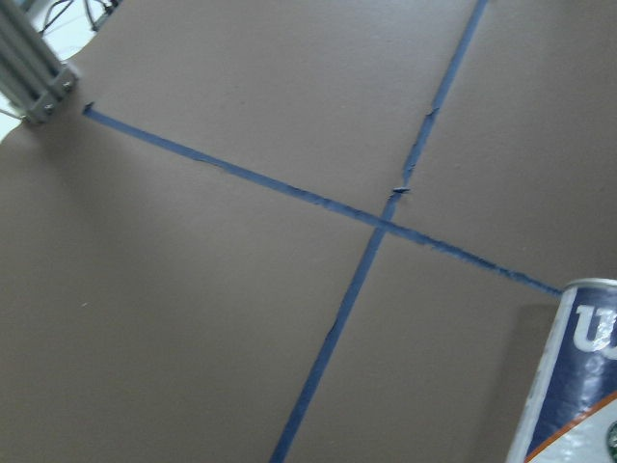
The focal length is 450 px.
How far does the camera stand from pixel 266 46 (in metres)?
0.491

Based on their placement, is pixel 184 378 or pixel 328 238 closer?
pixel 184 378

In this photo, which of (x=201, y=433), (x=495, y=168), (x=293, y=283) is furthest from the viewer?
(x=495, y=168)

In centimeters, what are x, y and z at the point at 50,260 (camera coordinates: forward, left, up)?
(41.3, 23.8, -2.5)

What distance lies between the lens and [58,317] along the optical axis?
39.2 cm

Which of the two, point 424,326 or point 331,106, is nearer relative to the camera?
point 424,326

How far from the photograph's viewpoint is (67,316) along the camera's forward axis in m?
0.392

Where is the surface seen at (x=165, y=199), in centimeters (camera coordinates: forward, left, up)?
(42.8, 13.7, 3.3)

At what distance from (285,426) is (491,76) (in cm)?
38.1

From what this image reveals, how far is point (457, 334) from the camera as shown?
0.358 m

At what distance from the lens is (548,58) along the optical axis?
0.453m

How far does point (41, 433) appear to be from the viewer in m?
0.356

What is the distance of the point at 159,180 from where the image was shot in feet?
1.433

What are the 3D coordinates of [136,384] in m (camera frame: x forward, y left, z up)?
(0.365, 0.141, -0.122)

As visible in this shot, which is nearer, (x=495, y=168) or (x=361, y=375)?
(x=361, y=375)

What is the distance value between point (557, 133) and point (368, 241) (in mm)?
208

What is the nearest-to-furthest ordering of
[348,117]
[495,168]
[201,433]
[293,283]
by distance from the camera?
1. [201,433]
2. [293,283]
3. [495,168]
4. [348,117]

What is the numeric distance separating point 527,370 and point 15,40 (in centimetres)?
53.7

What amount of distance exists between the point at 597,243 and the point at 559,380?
0.147 m

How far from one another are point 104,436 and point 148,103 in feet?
1.054

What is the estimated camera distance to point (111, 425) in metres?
0.354

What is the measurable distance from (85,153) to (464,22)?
1.379 feet

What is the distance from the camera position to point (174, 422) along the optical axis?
13.85 inches
